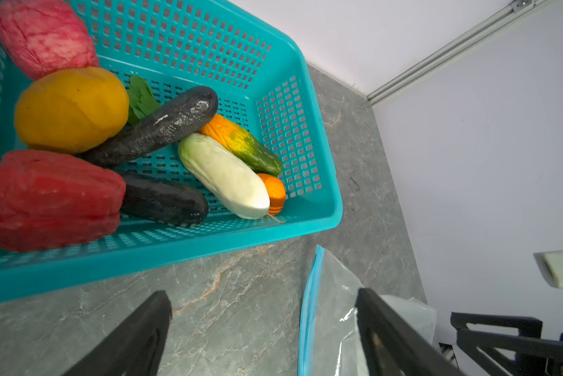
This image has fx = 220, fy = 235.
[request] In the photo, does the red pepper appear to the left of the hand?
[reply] Yes.
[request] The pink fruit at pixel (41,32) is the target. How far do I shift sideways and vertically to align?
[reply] 170 mm left, 109 mm up.
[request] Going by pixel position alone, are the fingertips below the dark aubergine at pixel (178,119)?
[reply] Yes.
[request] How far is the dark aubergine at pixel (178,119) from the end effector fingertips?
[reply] 196 mm.
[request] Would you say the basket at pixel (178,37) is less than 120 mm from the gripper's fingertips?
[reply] No.
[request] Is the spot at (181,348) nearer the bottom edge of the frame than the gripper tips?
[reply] Yes.
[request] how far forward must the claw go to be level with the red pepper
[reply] 58 mm.
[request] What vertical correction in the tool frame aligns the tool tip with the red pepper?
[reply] 17 mm up.
